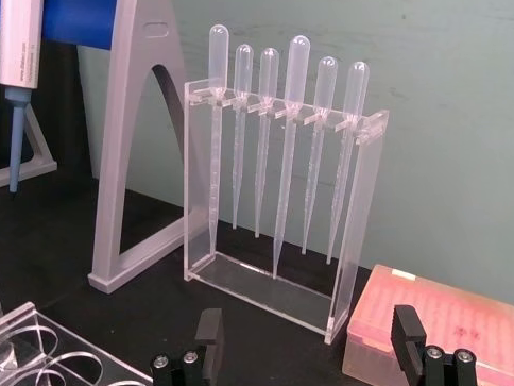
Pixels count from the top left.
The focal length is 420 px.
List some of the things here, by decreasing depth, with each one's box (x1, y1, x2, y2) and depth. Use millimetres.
- clear acrylic pipette rack: [184, 26, 389, 343], 343 mm
- plastic transfer pipette: [233, 44, 253, 229], 317 mm
- plastic transfer pipette: [208, 24, 229, 251], 315 mm
- plastic transfer pipette: [255, 48, 279, 237], 300 mm
- plastic transfer pipette: [302, 56, 338, 254], 292 mm
- plastic transfer pipette: [273, 35, 310, 278], 291 mm
- plastic transfer pipette: [327, 62, 369, 264], 280 mm

